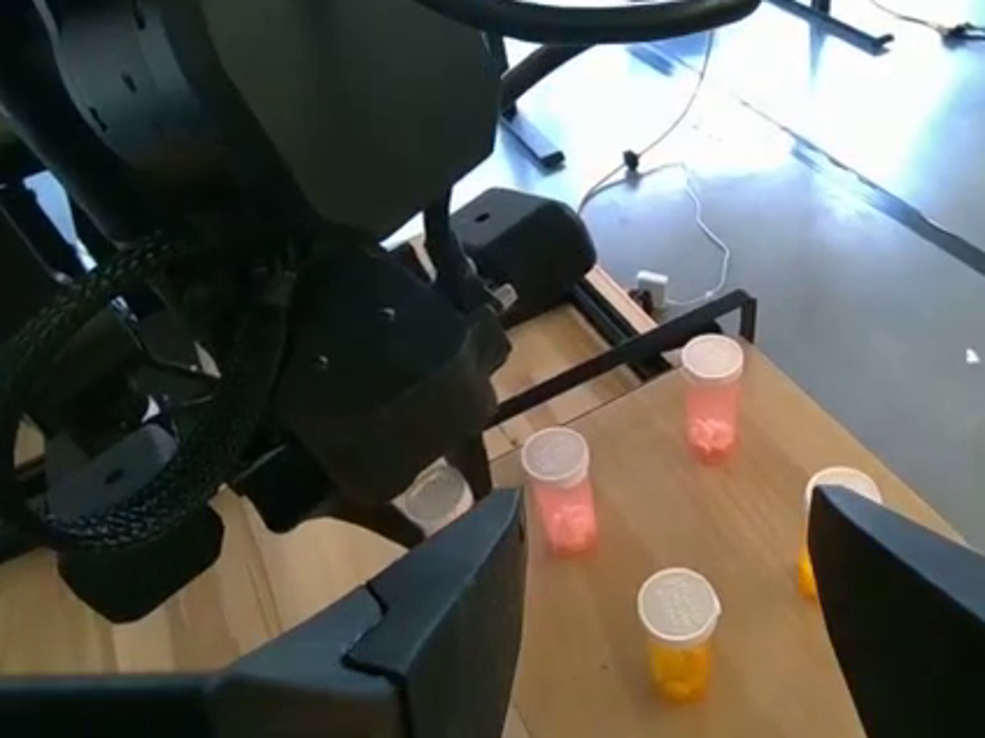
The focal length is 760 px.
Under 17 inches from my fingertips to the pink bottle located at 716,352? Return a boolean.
true
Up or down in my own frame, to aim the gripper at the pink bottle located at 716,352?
down
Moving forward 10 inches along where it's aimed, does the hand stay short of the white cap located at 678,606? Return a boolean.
false
